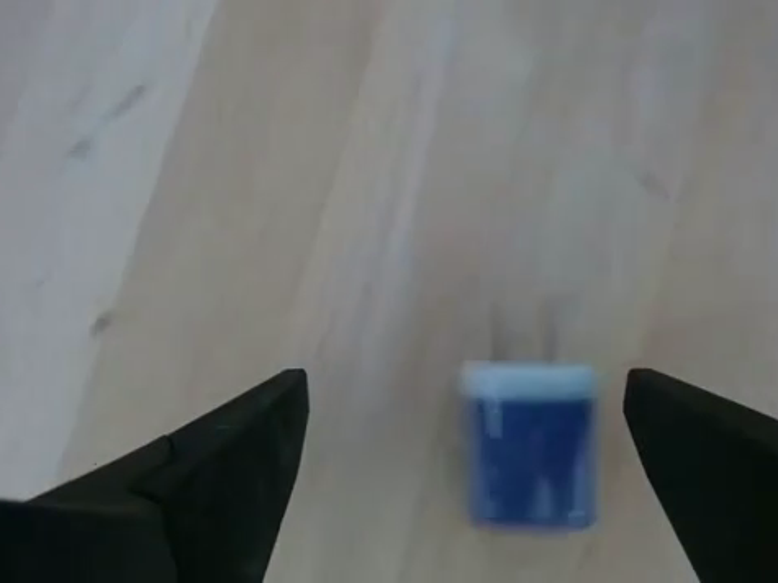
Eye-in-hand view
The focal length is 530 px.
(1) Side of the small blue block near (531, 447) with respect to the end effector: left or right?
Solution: Right
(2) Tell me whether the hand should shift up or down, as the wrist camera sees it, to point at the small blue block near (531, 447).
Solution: Down
